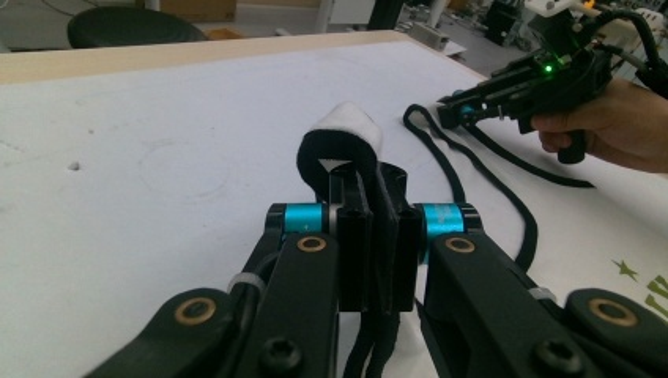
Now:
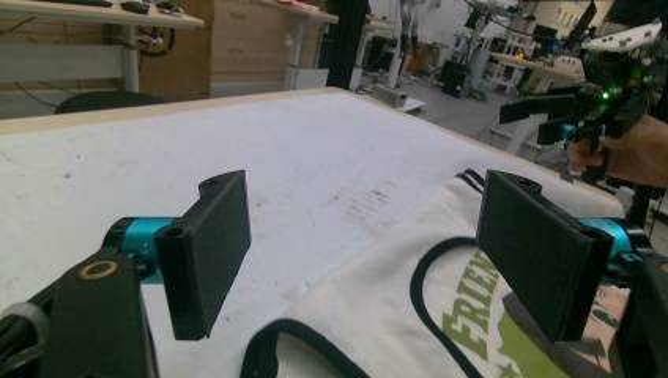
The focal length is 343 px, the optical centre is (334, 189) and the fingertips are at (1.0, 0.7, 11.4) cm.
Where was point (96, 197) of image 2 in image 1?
[118, 211]
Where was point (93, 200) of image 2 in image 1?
[114, 217]
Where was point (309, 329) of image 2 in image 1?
out of view
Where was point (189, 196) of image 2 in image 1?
[251, 207]
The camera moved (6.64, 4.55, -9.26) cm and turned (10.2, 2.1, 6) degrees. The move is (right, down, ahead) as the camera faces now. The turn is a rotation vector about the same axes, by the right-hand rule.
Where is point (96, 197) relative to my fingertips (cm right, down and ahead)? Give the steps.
Match in image 1: (118, 211)
Lens distortion: small
Corrected for the turn = (118, 211) rotated by (-10.2, -2.1, -6) degrees = (99, 300)
Parallax in y = 300 - 197 = 103 px
Pixels from centre = 300 - 189 = 111 px
Depth = (focal length · move down - pixels from centre · move ahead) / parallax = (343 · 4.55 - 111 · (-9.26)) / 103 = (1560.65 - (-1027.86)) / 103 = 2588.51 / 103 = 25.1 cm
Right of the camera = (x - centre x) · depth / focal length = (96 - 334) · 25.1 / 343 = -17.4 cm
Down from the camera = (y - centre y) · depth / focal length = (197 - 189) · 25.1 / 343 = 0.6 cm
From the fingertips = (right, down, depth) - fingertips = (-17.4, 0.6, 25.1) - (1.0, 0.7, 11.4) = (-18.4, -0.1, 13.7) cm
Between the fingers? no
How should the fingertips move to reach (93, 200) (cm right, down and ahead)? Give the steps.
Match in image 1: (114, 217)
Lens distortion: small
Corrected for the turn = (114, 217) rotated by (-10.2, -2.1, -6) degrees = (95, 307)
Parallax in y = 307 - 200 = 107 px
Pixels from centre = 307 - 189 = 118 px
Depth = (focal length · move down - pixels from centre · move ahead) / parallax = (343 · 4.55 - 118 · (-9.26)) / 107 = (1560.65 - (-1092.68)) / 107 = 2653.33 / 107 = 24.8 cm
Right of the camera ≈ -17.6 cm
Down from the camera ≈ 0.9 cm
From the fingertips = (right, down, depth) - fingertips = (-17.6, 0.9, 24.8) - (1.0, 0.7, 11.4) = (-18.6, 0.2, 13.4) cm
Between the fingers? no
